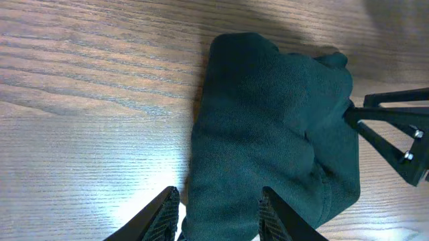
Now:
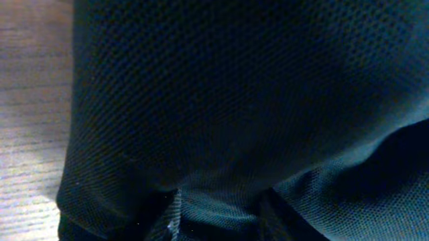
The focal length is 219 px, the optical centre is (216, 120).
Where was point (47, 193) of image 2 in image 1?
[178, 167]
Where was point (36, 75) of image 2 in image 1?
[186, 124]
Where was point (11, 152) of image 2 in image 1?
[171, 150]
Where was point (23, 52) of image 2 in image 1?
[185, 117]
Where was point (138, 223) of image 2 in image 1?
on the gripper
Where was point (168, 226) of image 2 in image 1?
on the gripper
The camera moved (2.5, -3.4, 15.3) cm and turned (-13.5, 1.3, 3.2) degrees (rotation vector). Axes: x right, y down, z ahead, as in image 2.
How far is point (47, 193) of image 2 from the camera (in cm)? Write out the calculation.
Same point in image 1: (178, 167)
Lens distortion: small
With the camera's turn undone = (178, 167) rotated by (13.5, -1.3, -3.2) degrees = (175, 117)
Parallax in x = 175 - 47 = 128 px
Pixels from centre = 175 - 216 = -41 px
Depth = (focal length * move right - pixels from centre * move ahead) / parallax = (219 * 2.5 - (-41) * 15.3) / 128 = (547.5 - (-627.3)) / 128 = 1174.8 / 128 = 9.2 cm
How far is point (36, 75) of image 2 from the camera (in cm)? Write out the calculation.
Same point in image 1: (186, 124)
Lens distortion: small
With the camera's turn undone = (186, 124) rotated by (13.5, -1.3, -3.2) degrees = (179, 73)
Parallax in x = 179 - 36 = 143 px
Pixels from centre = 179 - 216 = -37 px
Depth = (focal length * move right - pixels from centre * move ahead) / parallax = (219 * 2.5 - (-37) * 15.3) / 143 = (547.5 - (-566.1)) / 143 = 1113.6 / 143 = 7.8 cm
